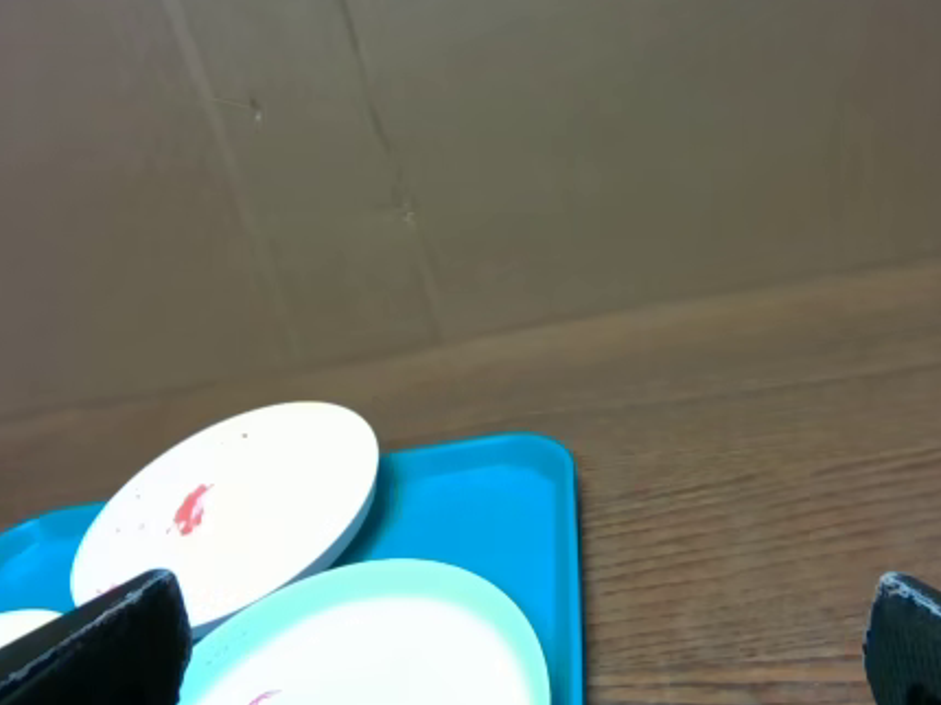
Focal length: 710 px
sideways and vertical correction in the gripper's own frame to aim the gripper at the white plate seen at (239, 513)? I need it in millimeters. left: 182 millimeters, down: 210 millimeters
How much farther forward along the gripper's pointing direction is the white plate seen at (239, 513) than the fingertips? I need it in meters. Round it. approx. 0.29 meters
